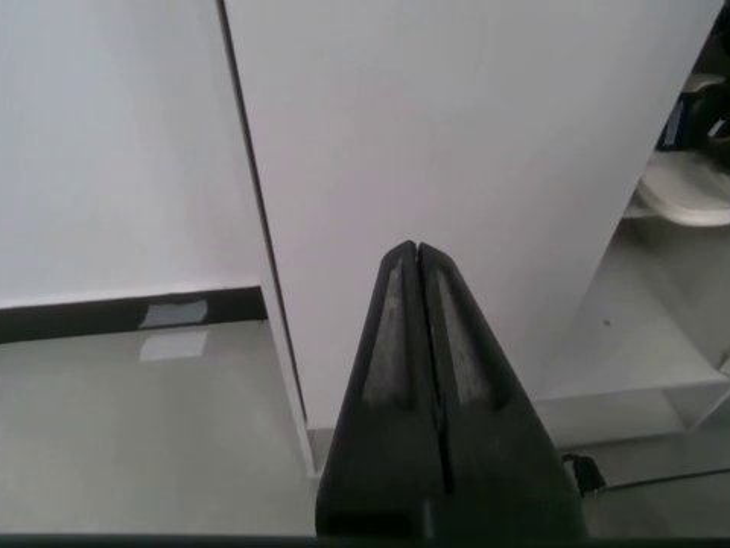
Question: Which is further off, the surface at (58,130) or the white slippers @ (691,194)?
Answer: It's the surface at (58,130).

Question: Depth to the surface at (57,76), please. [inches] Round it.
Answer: Roughly 16 in.

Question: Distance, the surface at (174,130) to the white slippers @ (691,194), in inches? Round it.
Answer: They're about 17 in apart.

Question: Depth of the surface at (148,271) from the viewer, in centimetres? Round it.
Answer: It's roughly 56 cm from the lens.

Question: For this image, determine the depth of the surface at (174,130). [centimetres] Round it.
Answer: I'd estimate 45 cm.

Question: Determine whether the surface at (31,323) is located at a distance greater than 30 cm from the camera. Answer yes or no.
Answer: Yes.

